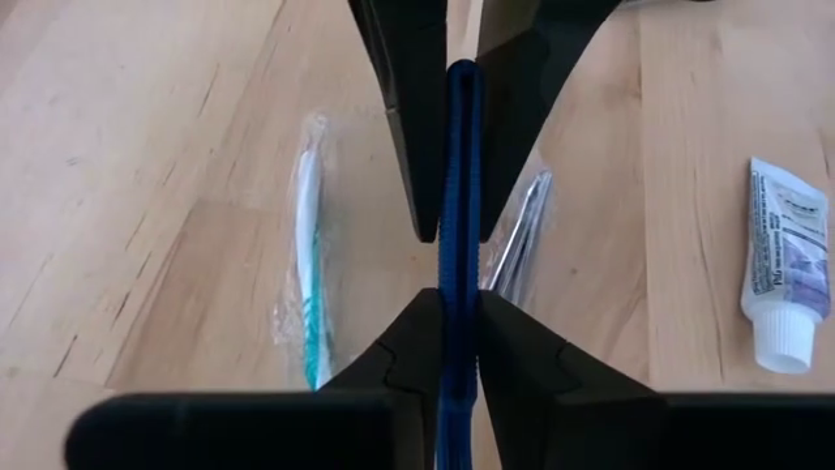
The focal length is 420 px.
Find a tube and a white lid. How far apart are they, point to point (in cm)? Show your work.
Tube: at (787, 272), depth ≈ 15.8 cm
White lid: at (784, 324), depth ≈ 15.1 cm
Gap across the image ≈ 2.0 cm
Depth gap = 15.8 − 15.1 = 0.7 cm
Straight-line distance = √(gap across the image² + depth gap²) = √(2.0² + 0.7²) = 2.1 cm
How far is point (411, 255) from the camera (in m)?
0.17
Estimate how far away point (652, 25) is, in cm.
22.7
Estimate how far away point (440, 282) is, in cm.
10.4
